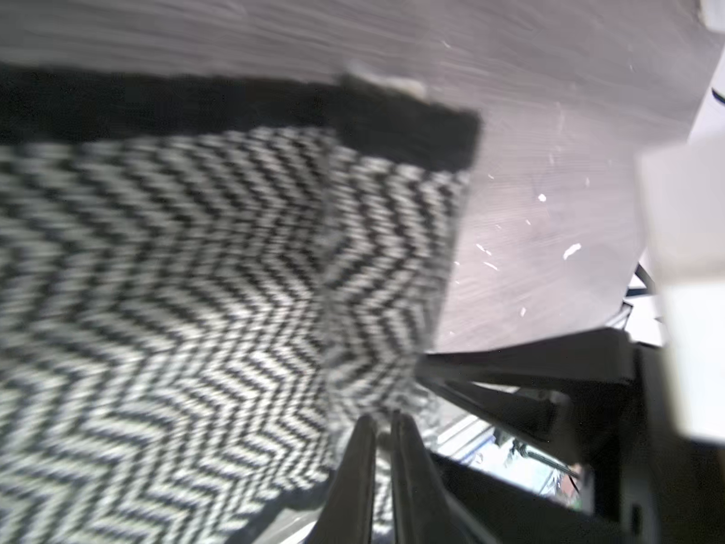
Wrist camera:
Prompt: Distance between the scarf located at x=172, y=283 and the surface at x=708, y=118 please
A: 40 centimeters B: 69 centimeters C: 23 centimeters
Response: B

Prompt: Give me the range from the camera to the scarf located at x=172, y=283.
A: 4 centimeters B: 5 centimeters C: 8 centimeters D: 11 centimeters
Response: D

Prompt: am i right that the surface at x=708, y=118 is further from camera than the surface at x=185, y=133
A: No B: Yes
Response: B

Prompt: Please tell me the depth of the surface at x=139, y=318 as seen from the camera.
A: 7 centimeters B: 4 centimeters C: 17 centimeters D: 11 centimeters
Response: D

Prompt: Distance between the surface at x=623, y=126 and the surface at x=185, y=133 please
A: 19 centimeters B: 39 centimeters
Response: B

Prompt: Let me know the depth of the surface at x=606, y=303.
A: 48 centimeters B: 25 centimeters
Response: A

